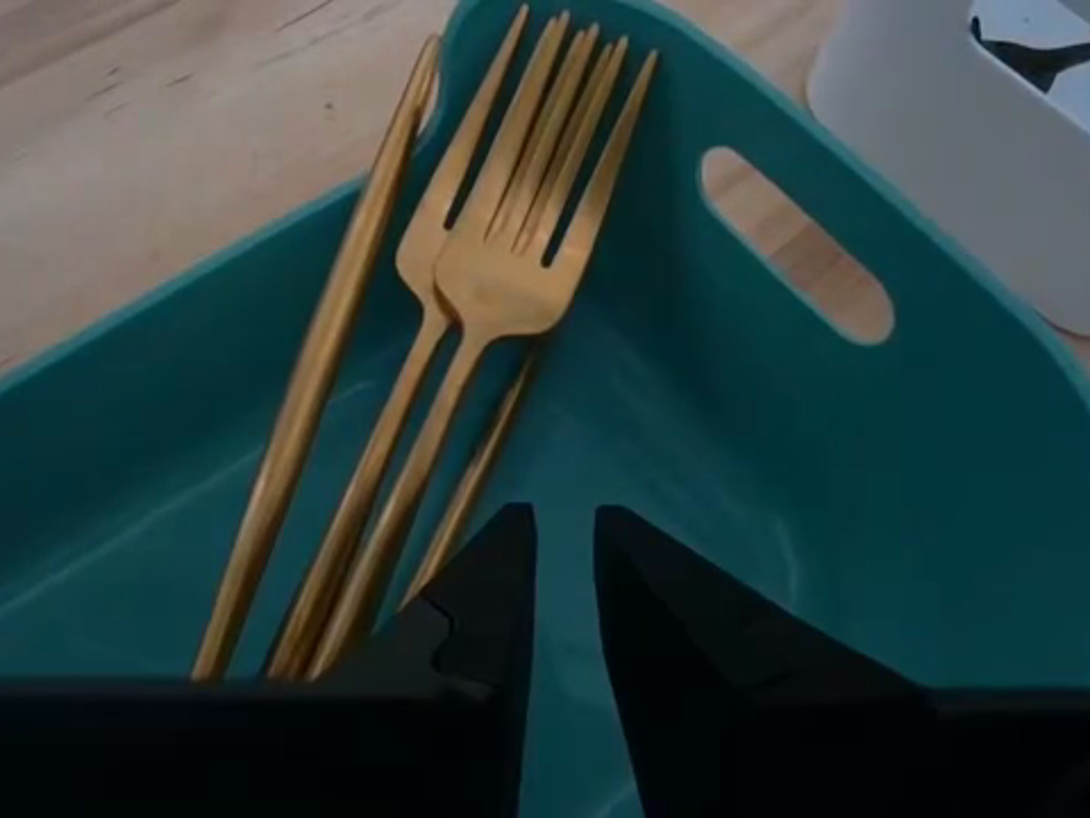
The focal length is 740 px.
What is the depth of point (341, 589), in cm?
12.7
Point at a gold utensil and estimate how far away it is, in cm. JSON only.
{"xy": [312, 378], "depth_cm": 13.2}
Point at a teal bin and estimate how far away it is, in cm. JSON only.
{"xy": [898, 476], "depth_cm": 13.4}
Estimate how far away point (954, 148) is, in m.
0.197
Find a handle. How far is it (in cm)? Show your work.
Position in the image: (373, 569)
Endpoints: (331, 667), (475, 336)
Apparent span = √((475 - 331)² + (667 - 336)²) = 361 px
Real span ≈ 6.3 cm
Distance from the camera = focal length × real span / apparent span = 740 × 6.3 / 361 = 12.9 cm
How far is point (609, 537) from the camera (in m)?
0.094
